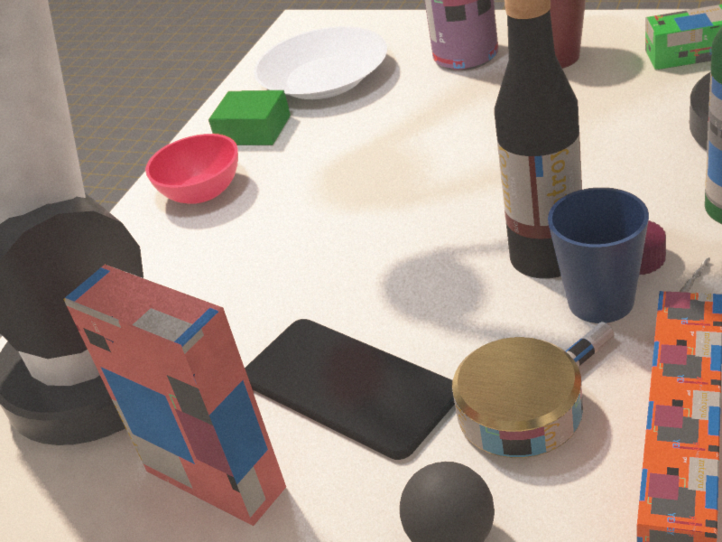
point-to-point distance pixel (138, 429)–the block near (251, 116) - 0.428 meters
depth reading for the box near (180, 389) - 0.586 meters
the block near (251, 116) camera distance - 1.003 meters
